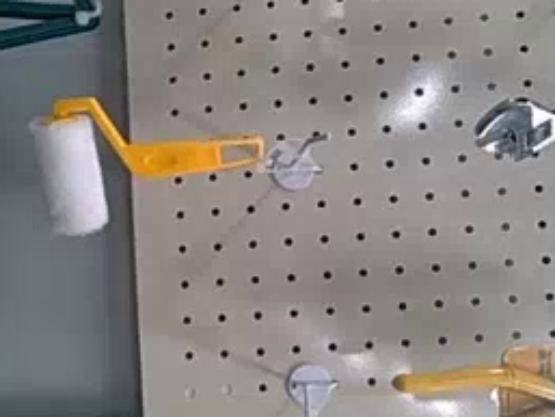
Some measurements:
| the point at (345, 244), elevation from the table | 30mm |
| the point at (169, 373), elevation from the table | 31mm |
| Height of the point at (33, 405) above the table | 0mm |
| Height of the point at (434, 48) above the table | 30mm |
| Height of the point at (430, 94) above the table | 30mm |
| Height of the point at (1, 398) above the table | 0mm |
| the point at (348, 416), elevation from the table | 30mm |
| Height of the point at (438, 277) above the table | 30mm |
